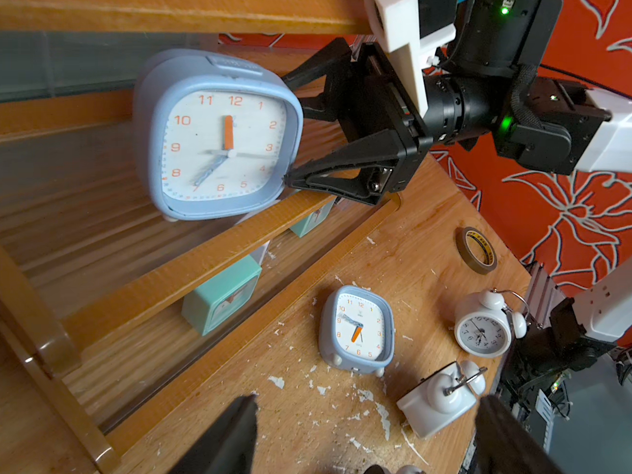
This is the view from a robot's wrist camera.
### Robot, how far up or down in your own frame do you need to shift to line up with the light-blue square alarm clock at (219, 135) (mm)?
Up: 46 mm

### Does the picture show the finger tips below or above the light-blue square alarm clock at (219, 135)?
Below

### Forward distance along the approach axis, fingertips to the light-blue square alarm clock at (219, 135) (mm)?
Roughly 133 mm

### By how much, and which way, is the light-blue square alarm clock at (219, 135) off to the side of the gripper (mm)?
Left: 85 mm

